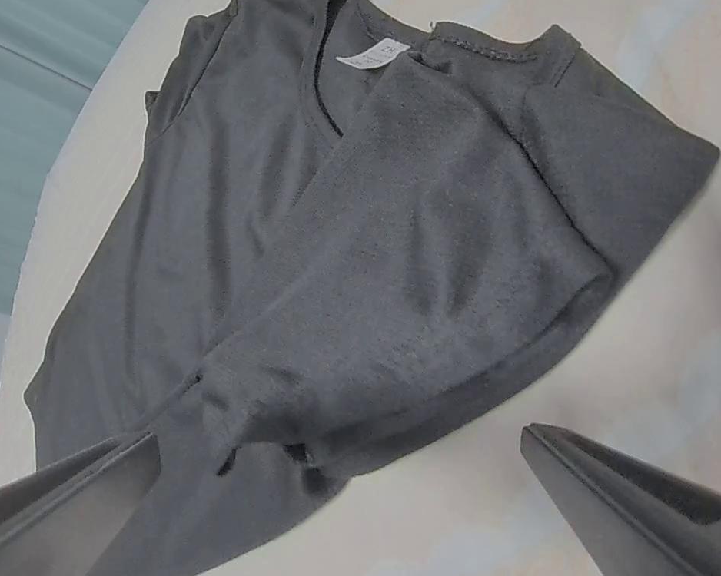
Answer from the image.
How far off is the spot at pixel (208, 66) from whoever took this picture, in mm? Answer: 304
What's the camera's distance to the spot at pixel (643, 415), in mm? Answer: 90
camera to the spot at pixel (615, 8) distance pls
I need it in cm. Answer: 10.8
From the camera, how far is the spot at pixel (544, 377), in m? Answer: 0.107
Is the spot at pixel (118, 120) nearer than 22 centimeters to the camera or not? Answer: No
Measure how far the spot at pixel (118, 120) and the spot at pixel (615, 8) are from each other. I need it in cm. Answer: 68.0
